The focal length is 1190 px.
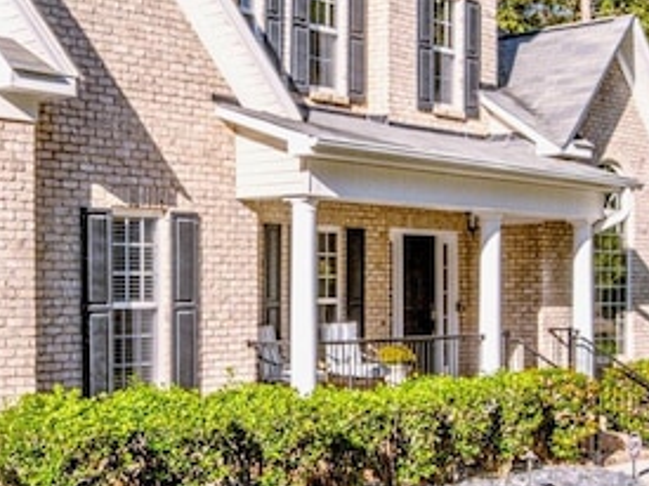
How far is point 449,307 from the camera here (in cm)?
1809

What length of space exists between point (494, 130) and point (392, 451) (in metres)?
7.71

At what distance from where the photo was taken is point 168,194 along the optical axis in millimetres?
12413

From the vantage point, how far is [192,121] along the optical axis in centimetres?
1283

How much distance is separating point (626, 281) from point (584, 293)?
3.17m

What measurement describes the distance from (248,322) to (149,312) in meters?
1.49

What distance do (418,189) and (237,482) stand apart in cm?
548

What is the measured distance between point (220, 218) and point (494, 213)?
168 inches

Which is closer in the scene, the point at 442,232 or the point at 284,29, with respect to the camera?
the point at 284,29

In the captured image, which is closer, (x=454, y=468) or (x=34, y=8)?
(x=34, y=8)

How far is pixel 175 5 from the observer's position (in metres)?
12.8

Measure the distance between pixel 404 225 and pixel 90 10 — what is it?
6628 mm

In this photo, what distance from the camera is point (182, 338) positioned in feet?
40.7

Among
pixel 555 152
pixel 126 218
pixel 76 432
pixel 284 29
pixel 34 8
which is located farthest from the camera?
pixel 555 152

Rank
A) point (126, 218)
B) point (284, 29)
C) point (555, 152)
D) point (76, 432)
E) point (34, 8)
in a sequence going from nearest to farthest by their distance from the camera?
point (76, 432), point (34, 8), point (126, 218), point (284, 29), point (555, 152)

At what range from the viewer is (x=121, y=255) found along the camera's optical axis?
39.7ft

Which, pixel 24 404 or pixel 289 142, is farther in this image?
pixel 289 142

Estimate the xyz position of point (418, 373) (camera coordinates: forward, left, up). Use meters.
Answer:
(16.07, -1.24, -1.75)

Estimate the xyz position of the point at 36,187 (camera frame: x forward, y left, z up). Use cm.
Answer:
(1100, 269, 52)

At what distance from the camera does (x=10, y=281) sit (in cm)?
1029

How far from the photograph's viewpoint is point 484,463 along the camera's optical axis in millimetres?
13369

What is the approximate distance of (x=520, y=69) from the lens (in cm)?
2022

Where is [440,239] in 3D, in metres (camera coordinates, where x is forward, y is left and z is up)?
(17.99, -1.69, 0.05)
